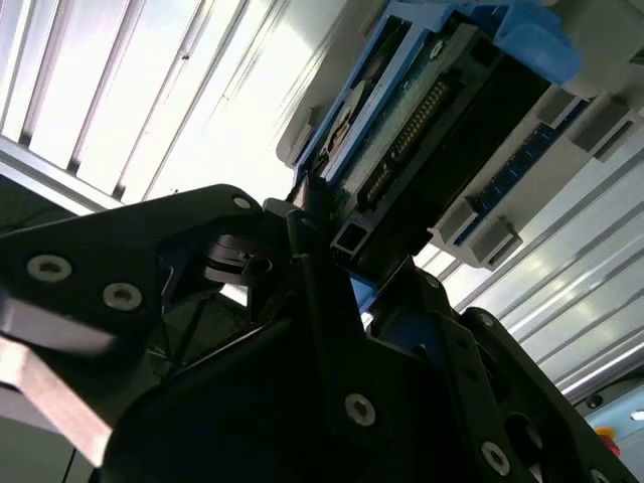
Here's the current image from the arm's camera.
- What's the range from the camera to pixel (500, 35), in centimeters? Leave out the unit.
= 9
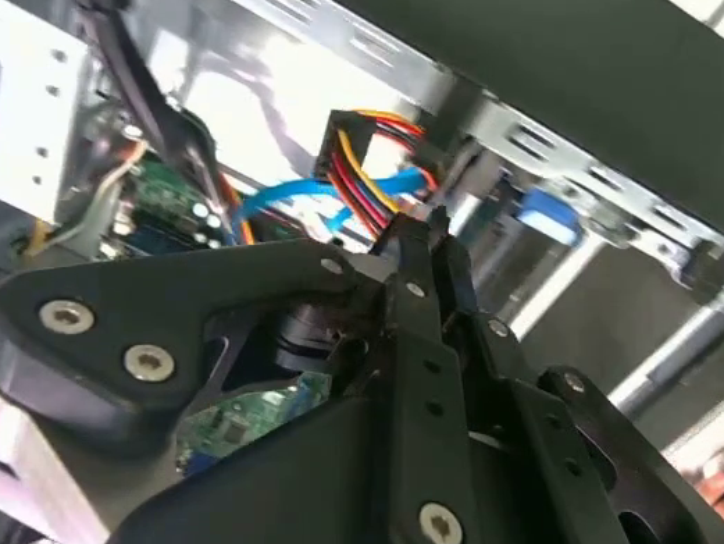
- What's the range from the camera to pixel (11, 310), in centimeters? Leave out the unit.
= 7
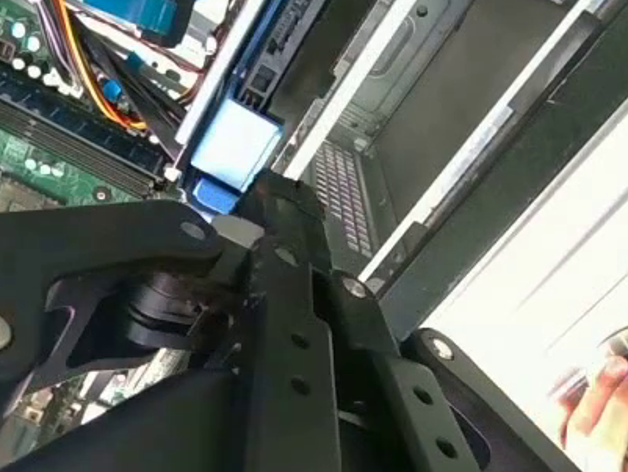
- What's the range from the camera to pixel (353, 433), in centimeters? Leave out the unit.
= 10
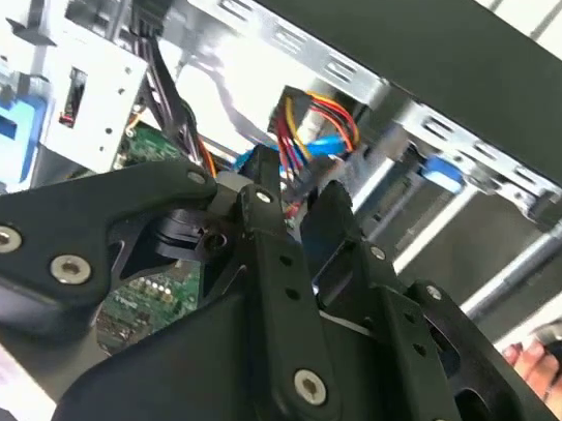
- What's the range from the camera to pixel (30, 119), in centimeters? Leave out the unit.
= 17
